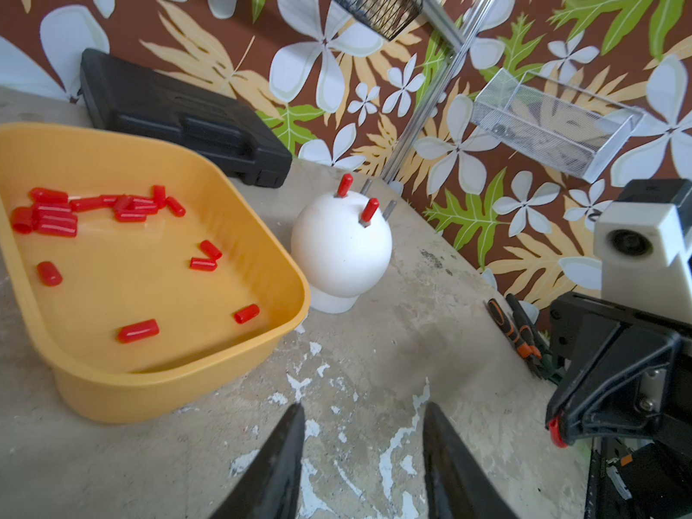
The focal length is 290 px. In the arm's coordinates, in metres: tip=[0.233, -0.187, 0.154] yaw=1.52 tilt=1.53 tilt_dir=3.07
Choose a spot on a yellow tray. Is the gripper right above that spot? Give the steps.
Yellow tray: at (132, 282)
Going straight down, the gripper lands: below the image
Offset right in the image ≈ -0.150 m
Offset up in the image ≈ 0.142 m
Image right, in the arm's axes = (cos(yaw), sin(yaw)) = (cos(1.52), sin(1.52)) = (0.051, 0.999)
Image up, in the arm's axes = (-sin(yaw), cos(yaw)) = (-0.999, 0.051)
Move = offset right · image right + offset up · image up = -0.150 · (0.051, 0.999) + 0.142 · (-0.999, 0.051) = (-0.150, -0.143) m
Goal = tip + move = (0.233, -0.187) + (-0.150, -0.143) = (0.083, -0.330) m
Length of the move = √((-0.150)² + (-0.143)²) = 0.207 m
Lined up (within 0.02 m)? 0.207 ≥ 0.02, so no
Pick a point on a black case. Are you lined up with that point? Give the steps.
Black case: at (137, 101)
Going straight down, the gripper lands: below the image
Offset right in the image ≈ -0.268 m
Offset up in the image ≈ 0.318 m
Image right, in the arm's axes = (cos(yaw), sin(yaw)) = (cos(1.52), sin(1.52)) = (0.051, 0.999)
Image up, in the arm's axes = (-sin(yaw), cos(yaw)) = (-0.999, 0.051)
Move = offset right · image right + offset up · image up = -0.268 · (0.051, 0.999) + 0.318 · (-0.999, 0.051) = (-0.331, -0.252) m
Goal = tip + move = (0.233, -0.187) + (-0.331, -0.252) = (-0.098, -0.439) m
Length of the move = √((-0.331)² + (-0.252)²) = 0.416 m
Lined up (within 0.02 m)? 0.416 ≥ 0.02, so no
